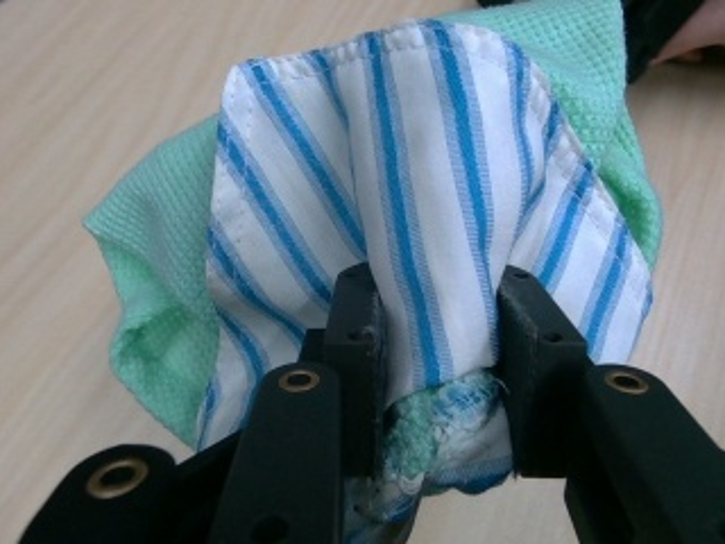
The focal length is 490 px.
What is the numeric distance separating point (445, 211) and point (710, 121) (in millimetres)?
297

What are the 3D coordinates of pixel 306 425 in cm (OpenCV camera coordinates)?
(-0.7, 1.9, 6.2)

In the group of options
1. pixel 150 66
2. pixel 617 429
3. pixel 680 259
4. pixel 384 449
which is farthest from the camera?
pixel 150 66

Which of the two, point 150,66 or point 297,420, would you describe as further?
point 150,66

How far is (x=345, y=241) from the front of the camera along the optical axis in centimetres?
11.0

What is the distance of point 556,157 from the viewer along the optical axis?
0.108 meters

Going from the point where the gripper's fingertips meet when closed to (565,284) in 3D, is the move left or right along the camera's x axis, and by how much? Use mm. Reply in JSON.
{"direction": "right", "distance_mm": 27}

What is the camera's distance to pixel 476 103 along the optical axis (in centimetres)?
8.9

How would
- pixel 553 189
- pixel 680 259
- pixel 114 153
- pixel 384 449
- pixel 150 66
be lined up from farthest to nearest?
pixel 150 66 > pixel 114 153 > pixel 680 259 > pixel 553 189 > pixel 384 449

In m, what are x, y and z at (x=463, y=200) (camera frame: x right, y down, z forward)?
(0.018, -0.013, 0.088)

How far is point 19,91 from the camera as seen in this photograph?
29.3cm

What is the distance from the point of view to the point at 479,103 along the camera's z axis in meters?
0.089

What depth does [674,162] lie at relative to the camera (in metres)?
0.279

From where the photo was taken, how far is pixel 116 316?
0.791 feet

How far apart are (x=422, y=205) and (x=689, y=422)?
0.053 metres

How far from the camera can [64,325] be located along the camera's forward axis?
9.42 inches

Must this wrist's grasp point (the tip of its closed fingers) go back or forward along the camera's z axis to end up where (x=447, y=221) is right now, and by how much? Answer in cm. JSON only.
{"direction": "back", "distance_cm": 2.5}

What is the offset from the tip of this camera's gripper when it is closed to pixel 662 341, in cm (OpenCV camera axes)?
(13.5, 2.7, 12.5)

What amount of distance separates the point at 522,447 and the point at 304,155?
7.2 centimetres

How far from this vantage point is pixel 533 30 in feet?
0.407

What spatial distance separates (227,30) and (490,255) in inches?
11.42

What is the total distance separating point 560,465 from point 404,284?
0.132 feet

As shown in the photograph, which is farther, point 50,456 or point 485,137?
point 50,456

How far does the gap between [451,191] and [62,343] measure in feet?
0.722

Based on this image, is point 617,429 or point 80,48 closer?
point 617,429

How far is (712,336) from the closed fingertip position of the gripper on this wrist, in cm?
20.7

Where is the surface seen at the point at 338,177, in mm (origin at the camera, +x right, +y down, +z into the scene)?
(-5, -20, 107)
